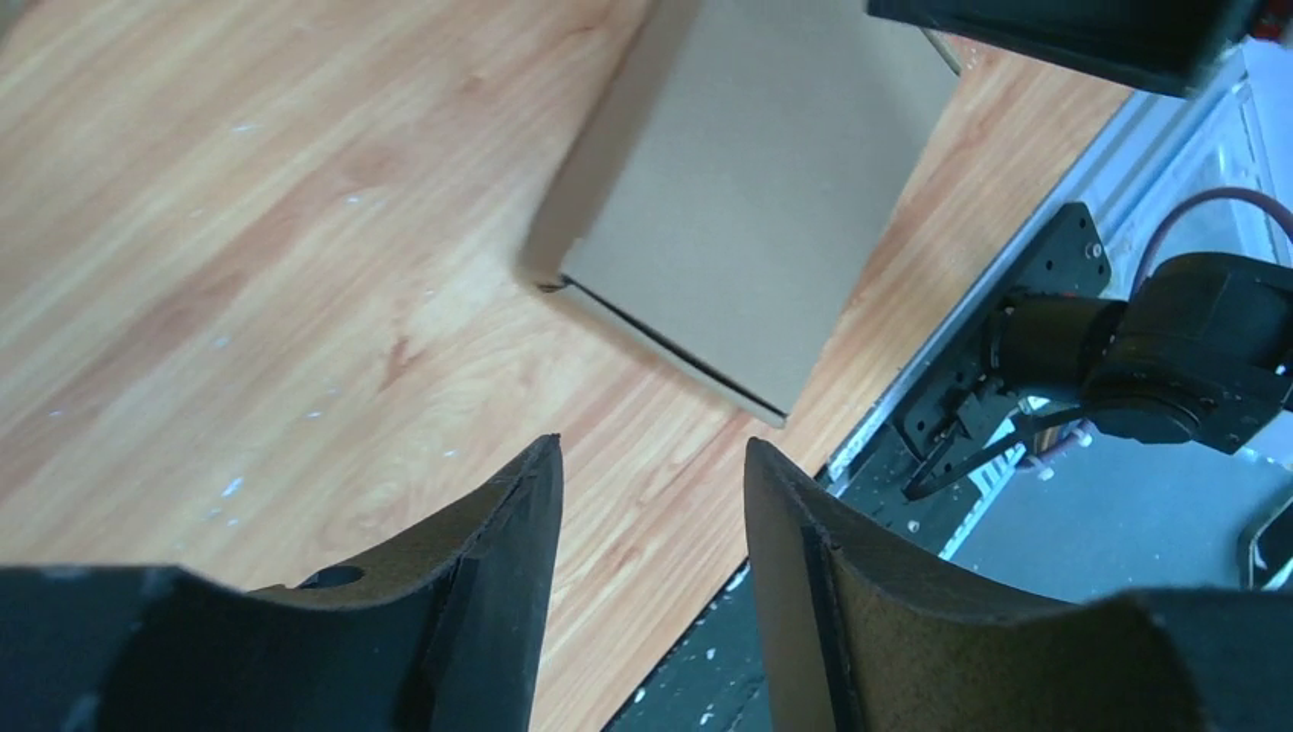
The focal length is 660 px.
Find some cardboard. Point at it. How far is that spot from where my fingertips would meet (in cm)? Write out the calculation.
Where the fingertips would meet: pixel (651, 450), depth ≈ 14.9 cm
Cardboard: pixel (711, 220), depth ≈ 27.4 cm
Forward = object depth - fingertip depth = 27.4 - 14.9 = 12.5 cm
Right of the fingertips ≈ 2.4 cm
Down from the fingertips ≈ -8.1 cm
Straight-line distance = √(forward² + right² + down²) = √(12.5² + 2.4² + (-8.1)²) = 15.1 cm
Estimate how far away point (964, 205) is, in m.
0.388
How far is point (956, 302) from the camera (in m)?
0.400
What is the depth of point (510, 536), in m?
0.093
